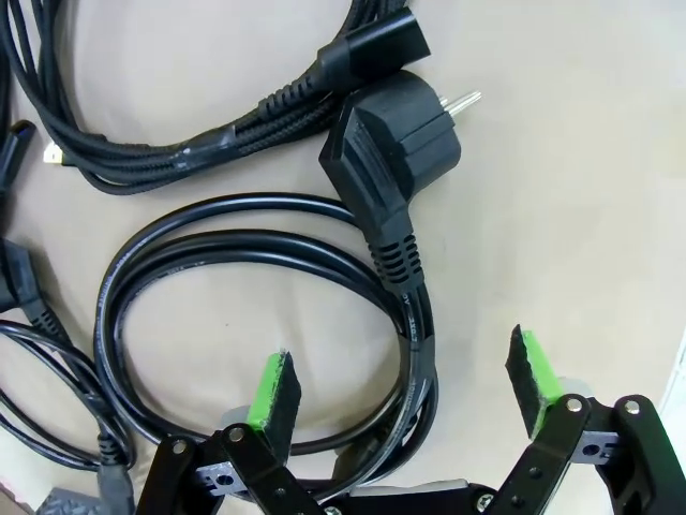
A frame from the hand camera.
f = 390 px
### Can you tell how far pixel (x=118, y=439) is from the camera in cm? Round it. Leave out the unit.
18

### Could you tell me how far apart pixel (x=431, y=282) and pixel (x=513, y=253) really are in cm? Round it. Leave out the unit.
4

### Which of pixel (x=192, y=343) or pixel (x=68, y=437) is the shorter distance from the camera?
pixel (x=192, y=343)

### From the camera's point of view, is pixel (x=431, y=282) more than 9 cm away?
yes

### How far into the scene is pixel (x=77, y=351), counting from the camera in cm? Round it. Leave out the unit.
16

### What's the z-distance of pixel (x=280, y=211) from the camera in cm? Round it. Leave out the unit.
15

